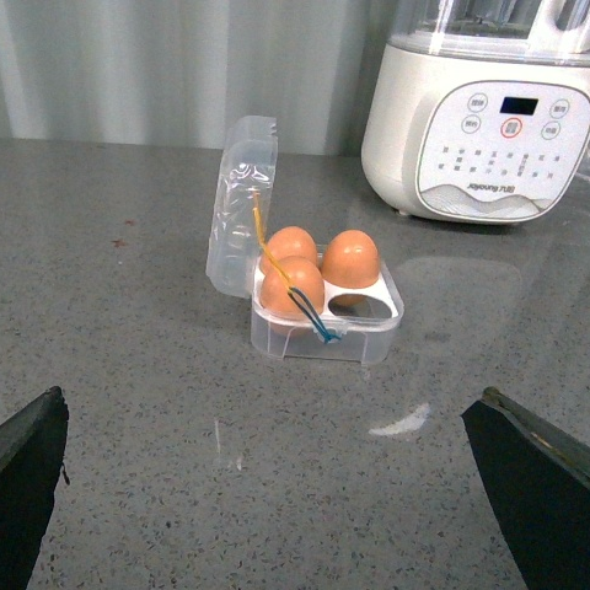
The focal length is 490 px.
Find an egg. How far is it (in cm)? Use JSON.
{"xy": [350, 261], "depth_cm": 34.1}
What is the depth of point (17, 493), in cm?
7.9
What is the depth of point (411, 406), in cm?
29.8
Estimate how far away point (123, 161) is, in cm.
68.2
